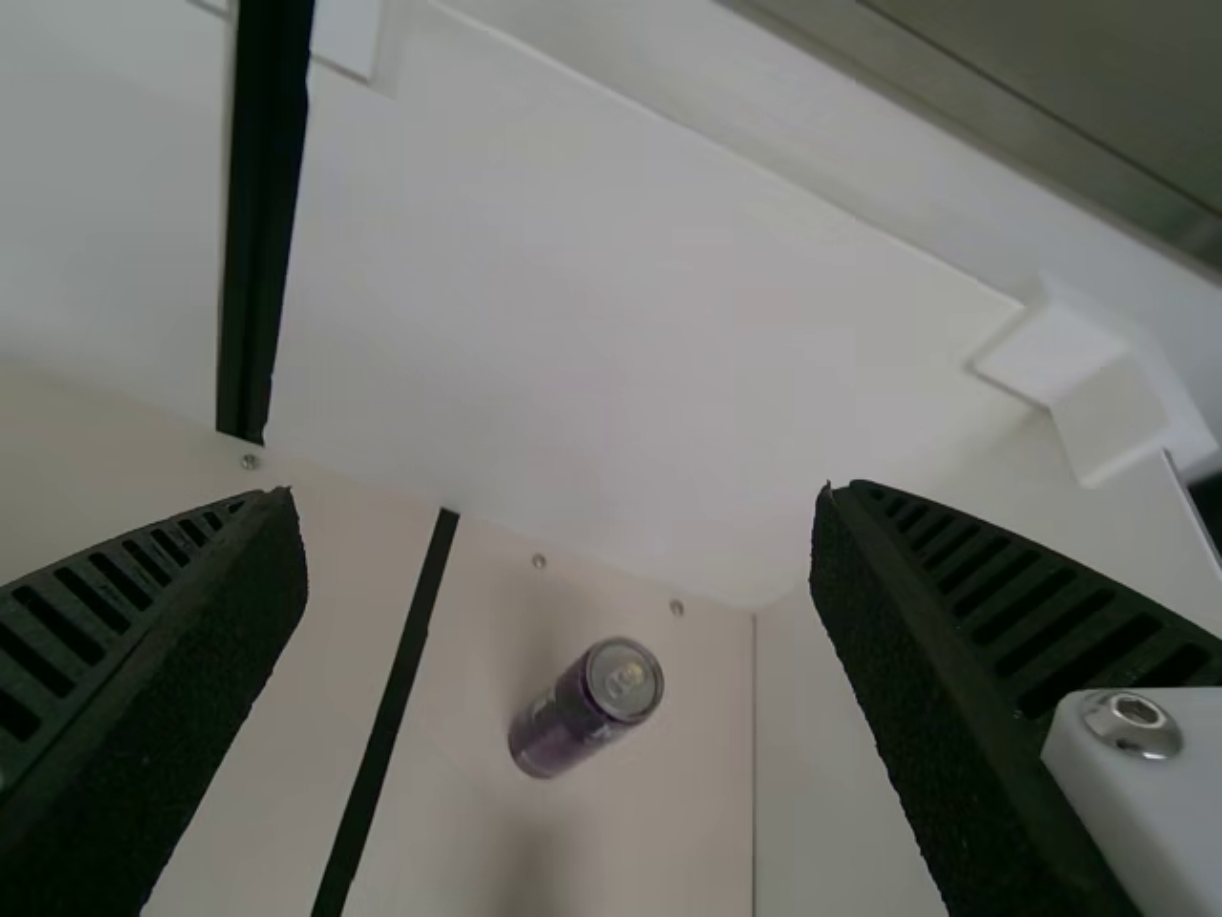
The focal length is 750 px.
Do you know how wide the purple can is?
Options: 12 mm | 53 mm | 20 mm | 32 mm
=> 53 mm
